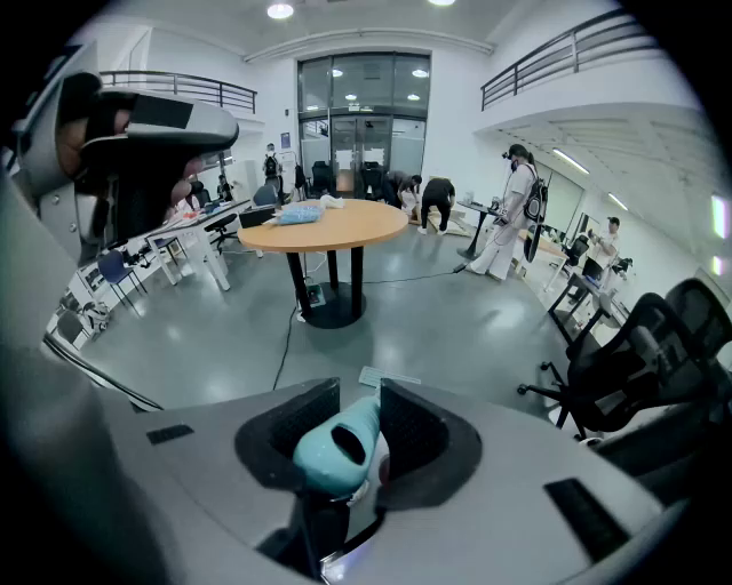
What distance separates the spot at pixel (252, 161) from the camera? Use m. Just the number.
3.703
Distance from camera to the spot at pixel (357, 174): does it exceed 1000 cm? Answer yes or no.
no
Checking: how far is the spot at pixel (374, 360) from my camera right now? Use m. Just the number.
1.046
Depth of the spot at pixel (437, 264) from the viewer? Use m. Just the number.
2.062
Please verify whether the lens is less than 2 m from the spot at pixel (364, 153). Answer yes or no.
no
